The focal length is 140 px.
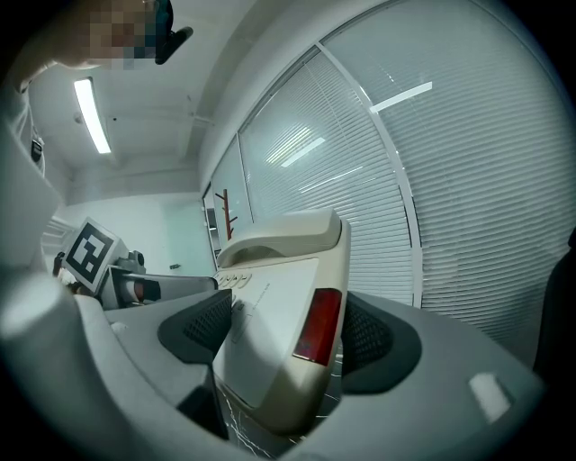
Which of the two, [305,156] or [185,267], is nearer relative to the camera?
[305,156]

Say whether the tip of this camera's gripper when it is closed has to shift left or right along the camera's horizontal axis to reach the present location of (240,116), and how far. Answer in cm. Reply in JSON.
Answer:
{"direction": "left", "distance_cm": 49.4}

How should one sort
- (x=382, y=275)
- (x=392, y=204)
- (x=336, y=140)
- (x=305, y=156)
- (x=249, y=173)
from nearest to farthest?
(x=392, y=204), (x=382, y=275), (x=336, y=140), (x=305, y=156), (x=249, y=173)

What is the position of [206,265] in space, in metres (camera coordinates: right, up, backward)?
(-1.670, -0.793, -2.517)

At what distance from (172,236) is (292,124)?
281.4 centimetres

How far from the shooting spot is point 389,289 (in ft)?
1.664

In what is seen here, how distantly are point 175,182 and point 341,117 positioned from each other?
10.615ft

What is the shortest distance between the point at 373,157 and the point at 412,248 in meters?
0.416

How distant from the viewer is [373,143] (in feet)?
1.574

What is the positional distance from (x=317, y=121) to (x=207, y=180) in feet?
7.231

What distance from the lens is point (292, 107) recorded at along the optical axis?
745mm

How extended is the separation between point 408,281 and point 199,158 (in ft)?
11.910

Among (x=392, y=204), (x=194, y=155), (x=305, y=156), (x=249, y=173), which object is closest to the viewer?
(x=392, y=204)

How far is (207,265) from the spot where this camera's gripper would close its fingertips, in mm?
3024

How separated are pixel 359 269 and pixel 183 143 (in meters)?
3.378

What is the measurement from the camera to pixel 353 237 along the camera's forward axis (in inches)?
24.54

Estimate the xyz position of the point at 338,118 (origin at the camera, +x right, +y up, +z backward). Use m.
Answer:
(0.265, 0.558, -0.562)

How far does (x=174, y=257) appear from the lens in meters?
2.137

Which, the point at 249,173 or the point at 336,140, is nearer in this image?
the point at 336,140

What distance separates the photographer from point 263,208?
1.091m

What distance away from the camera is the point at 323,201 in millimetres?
714

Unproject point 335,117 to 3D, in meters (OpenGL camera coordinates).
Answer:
(0.251, 0.572, -0.574)

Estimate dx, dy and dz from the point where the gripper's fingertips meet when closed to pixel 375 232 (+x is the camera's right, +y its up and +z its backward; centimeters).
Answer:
(40.2, 2.7, -43.6)

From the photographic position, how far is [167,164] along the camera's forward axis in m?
2.242

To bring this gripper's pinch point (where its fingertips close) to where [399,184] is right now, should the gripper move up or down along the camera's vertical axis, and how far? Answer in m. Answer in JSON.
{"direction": "up", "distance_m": 0.224}

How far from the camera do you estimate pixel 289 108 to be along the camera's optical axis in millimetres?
768

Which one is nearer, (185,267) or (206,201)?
(185,267)
